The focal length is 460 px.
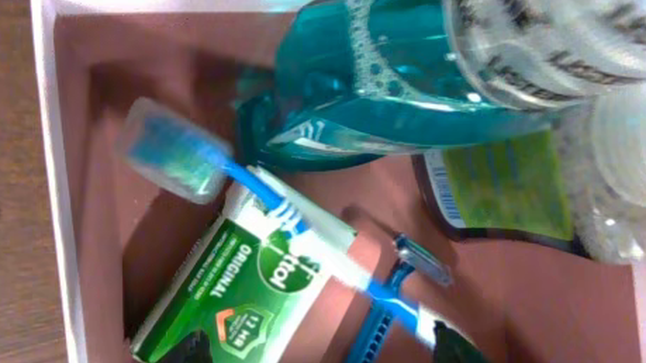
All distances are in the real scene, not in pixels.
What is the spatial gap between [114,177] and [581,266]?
205mm

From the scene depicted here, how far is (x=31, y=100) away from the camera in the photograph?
7.47 inches

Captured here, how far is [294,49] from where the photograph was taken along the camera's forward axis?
3.84 inches

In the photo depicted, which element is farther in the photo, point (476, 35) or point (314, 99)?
point (314, 99)

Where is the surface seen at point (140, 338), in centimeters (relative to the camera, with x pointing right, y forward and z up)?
(-7.1, 17.5, -6.1)

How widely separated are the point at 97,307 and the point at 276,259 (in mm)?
69

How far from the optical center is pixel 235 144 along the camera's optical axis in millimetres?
206

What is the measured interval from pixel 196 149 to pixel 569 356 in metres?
0.190

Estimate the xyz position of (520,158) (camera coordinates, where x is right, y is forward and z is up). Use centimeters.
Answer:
(7.0, 16.1, 0.8)

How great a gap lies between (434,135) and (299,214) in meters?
0.092

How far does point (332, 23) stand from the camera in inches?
3.47

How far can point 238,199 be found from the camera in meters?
0.181

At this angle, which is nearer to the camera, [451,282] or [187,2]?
[187,2]

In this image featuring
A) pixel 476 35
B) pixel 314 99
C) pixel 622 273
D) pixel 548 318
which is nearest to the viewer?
pixel 476 35

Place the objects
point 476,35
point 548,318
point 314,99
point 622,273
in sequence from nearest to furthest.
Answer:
point 476,35 < point 314,99 < point 622,273 < point 548,318

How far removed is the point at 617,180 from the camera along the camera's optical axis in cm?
13.2

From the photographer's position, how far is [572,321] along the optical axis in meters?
0.204

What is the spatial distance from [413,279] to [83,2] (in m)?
0.186

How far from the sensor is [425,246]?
237 mm

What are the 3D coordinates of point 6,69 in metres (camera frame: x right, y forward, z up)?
(-0.130, 0.188, 0.046)

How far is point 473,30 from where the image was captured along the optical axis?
2.86 inches

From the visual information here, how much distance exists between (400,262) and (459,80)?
0.533ft

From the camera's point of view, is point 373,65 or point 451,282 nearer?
point 373,65
